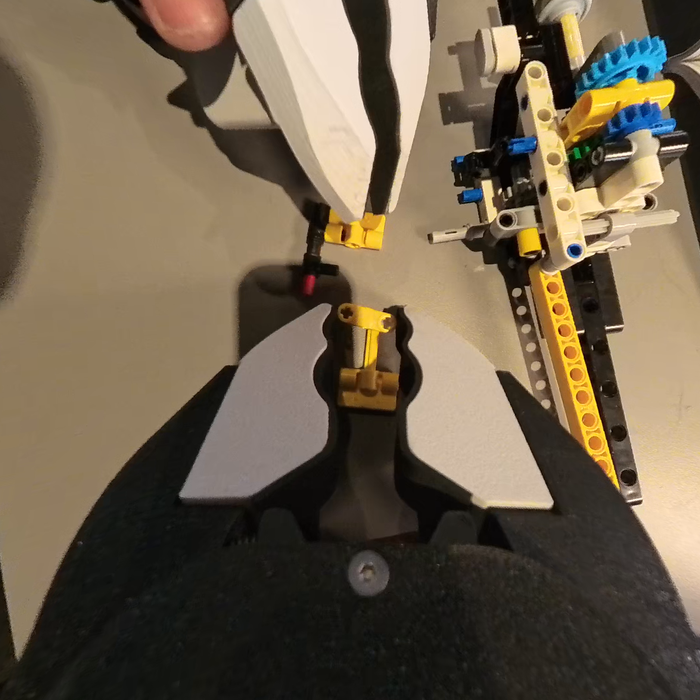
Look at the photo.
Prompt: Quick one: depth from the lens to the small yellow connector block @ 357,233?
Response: About 5.6 inches.

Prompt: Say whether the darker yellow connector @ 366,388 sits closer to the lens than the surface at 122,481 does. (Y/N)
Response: N

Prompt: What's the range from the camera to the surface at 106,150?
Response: 6.1 inches from the camera.

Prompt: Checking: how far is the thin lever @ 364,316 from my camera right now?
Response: It's 5.2 inches away.

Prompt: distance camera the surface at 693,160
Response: The surface at 693,160 sits about 5.7 inches away.

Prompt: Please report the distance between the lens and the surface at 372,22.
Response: I'd say 3.8 inches.

